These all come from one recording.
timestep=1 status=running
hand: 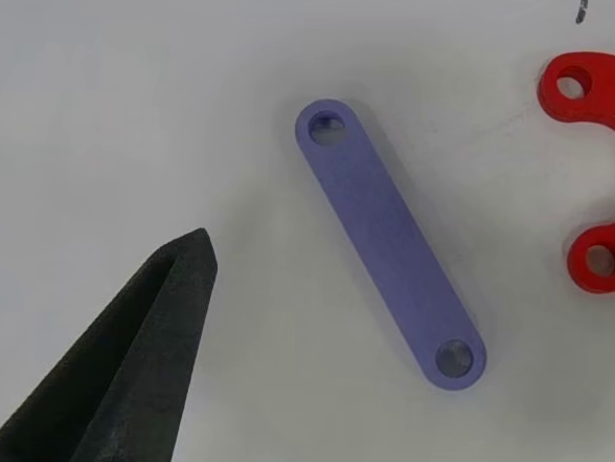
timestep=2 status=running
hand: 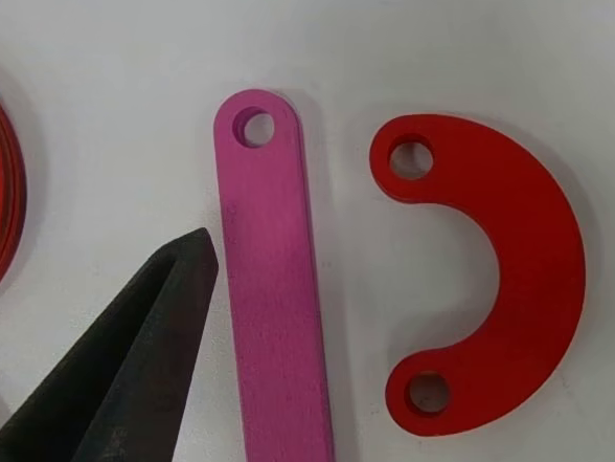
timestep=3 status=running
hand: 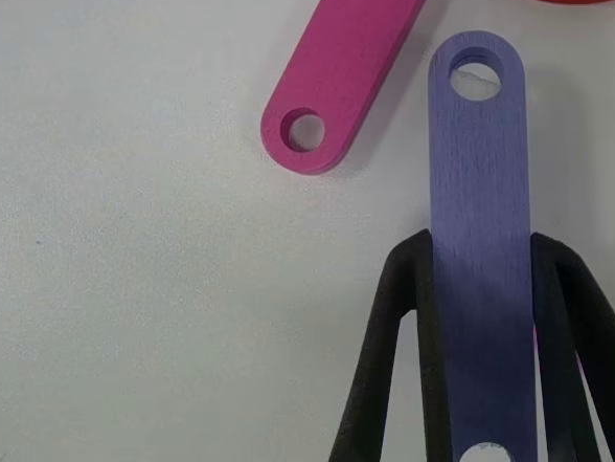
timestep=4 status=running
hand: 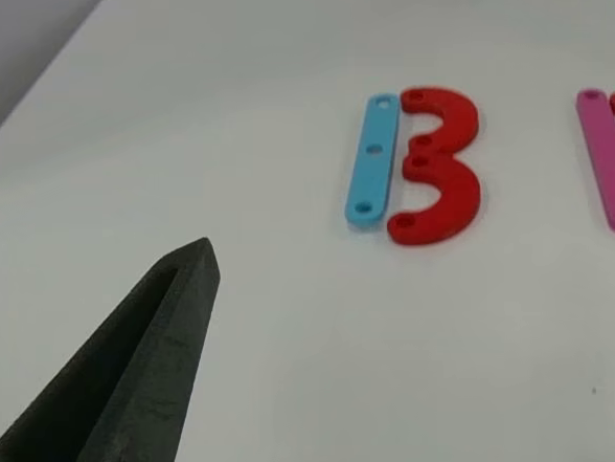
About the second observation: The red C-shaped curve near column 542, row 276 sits 13.8 cm from the camera.
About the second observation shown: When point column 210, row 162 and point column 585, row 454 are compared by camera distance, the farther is point column 210, row 162.
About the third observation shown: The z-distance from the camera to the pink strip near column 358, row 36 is 14.2 cm.
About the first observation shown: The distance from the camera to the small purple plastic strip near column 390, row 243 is 18.2 cm.
